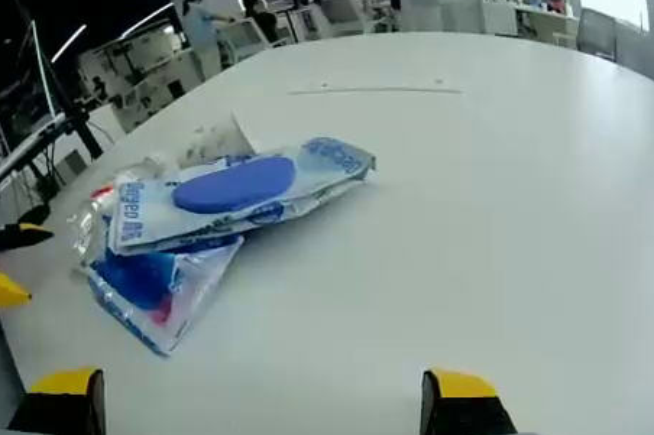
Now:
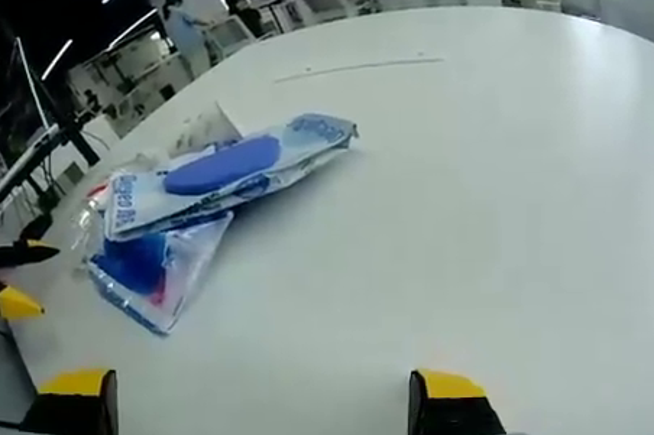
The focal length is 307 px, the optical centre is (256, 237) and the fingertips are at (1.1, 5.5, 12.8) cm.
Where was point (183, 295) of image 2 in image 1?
[187, 318]
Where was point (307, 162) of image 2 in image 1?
[322, 192]
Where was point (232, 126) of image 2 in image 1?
[246, 141]
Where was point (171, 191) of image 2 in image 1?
[180, 206]
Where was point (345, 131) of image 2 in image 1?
[363, 162]
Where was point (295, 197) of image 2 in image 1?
[309, 224]
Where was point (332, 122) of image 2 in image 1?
[349, 150]
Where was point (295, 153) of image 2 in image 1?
[311, 181]
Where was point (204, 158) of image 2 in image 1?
[215, 172]
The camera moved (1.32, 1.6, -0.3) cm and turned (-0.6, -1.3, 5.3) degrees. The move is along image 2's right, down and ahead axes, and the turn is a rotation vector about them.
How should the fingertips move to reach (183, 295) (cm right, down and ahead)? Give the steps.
Match in image 1: (187, 318)
Lens distortion: too large to triangulate
Depth by eye ≈ 19.9 cm
Right of the camera ≈ -5.0 cm
Down from the camera ≈ 3.9 cm
From the fingertips = (right, down, depth) - fingertips = (-5.0, 3.9, 19.9) - (1.1, 5.5, 12.8) = (-6.1, -1.6, 7.1) cm
If I closed now, would that point be between the fingertips? no
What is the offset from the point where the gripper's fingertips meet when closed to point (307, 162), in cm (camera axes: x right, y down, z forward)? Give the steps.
Match in image 1: (322, 192)
Lens distortion: small
With the camera's turn undone = (322, 192) rotated by (0.6, 1.3, -5.3) degrees = (325, 182)
Parallax in y = 182 - 162 = 20 px
Pixels from centre = 182 - 237 = -55 px
Depth = (focal length * move down - pixels from centre * move ahead) / parallax = (307 * 1.6 - (-55) * (-0.3)) / 20 = (491.2 - 16.5) / 20 = 474.7 / 20 = 23.7 cm
Right of the camera ≈ 4.0 cm
Down from the camera ≈ -6.0 cm
From the fingertips = (right, down, depth) - fingertips = (4.0, -6.0, 23.7) - (1.1, 5.5, 12.8) = (2.9, -11.5, 10.9) cm
If I closed now, would that point be between the fingertips? no
